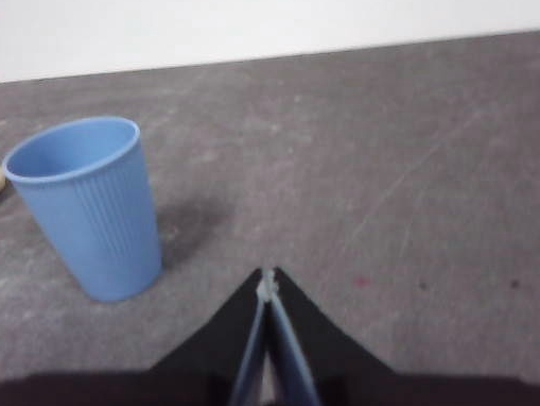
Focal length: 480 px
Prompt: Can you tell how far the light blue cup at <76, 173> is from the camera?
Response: 26.1 centimeters, roughly.

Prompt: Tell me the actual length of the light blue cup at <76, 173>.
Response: Looks like 11.9 centimeters.

